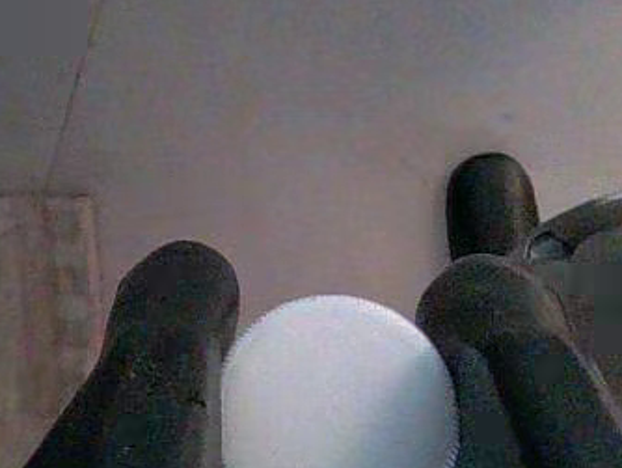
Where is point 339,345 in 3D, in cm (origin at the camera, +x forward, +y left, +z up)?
(8.6, -0.3, -1.3)

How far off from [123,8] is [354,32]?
0.633 feet

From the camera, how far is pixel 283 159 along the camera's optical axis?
25.13 inches

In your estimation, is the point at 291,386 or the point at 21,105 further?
the point at 21,105

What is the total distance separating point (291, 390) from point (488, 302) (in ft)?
0.087

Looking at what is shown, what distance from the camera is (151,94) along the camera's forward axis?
2.103 ft

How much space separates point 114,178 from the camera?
653 millimetres

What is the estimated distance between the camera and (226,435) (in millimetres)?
84

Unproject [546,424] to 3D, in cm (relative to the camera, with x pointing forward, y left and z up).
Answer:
(7.1, -2.2, -1.8)

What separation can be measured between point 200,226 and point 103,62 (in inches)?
6.33

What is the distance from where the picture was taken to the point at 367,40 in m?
0.619

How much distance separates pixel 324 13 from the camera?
619mm

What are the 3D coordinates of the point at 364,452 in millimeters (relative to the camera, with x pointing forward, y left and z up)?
(84, -6, -24)

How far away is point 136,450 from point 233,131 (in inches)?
23.03

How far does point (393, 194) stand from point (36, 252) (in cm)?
31.3

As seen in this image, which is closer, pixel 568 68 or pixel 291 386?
pixel 291 386

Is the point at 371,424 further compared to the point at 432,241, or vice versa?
the point at 432,241

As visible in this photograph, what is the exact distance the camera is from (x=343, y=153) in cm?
63.3

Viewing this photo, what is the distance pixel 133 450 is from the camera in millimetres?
66

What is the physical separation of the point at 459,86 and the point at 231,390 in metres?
0.563

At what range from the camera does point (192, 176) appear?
64.8cm
